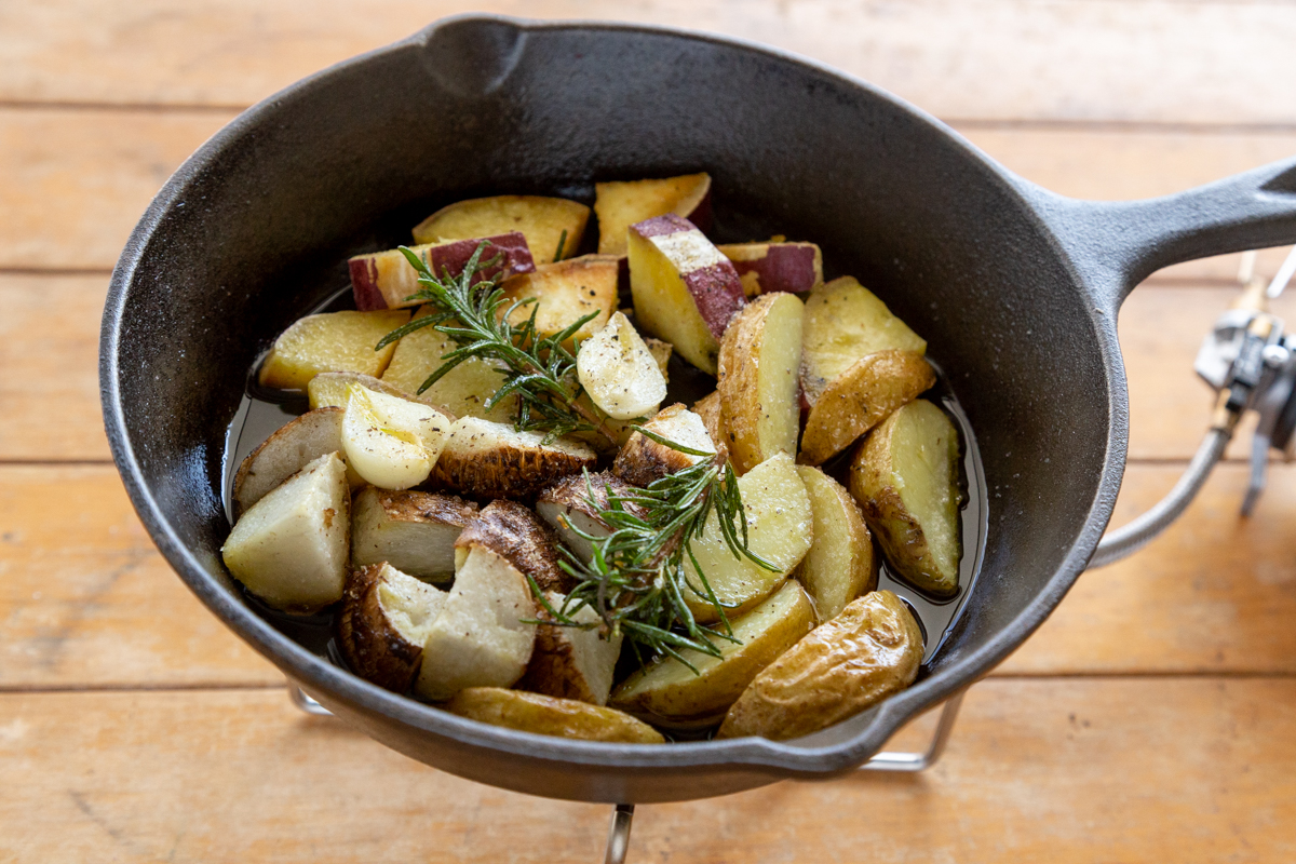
Work out how long the sweet potato piece at (508, 220) is. Answer in centimetres.
Answer:
4.4
For a two-finger grasp, how wide is the rosemary sprig at (504, 346) (centimetres)?
Answer:
3.2
Which is farther out, the rosemary sprig at (504, 346) or the sweet potato piece at (508, 220)?
Answer:
sweet potato piece
The white potato flesh at (296, 539) — depth (centimetres)?
Answer:
30.9
